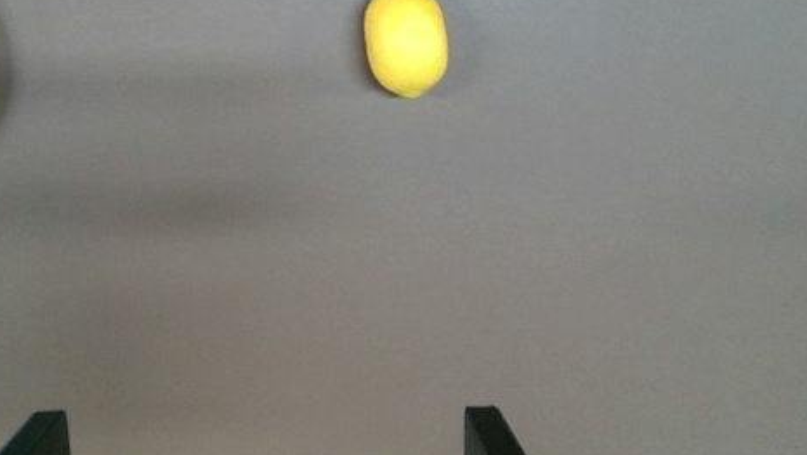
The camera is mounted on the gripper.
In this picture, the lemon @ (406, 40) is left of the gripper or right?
right

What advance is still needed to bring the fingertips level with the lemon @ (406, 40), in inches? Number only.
13.2

